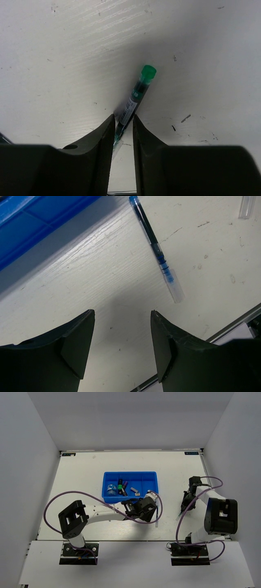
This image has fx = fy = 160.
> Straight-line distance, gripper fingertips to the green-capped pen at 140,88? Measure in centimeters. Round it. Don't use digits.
Four centimetres.
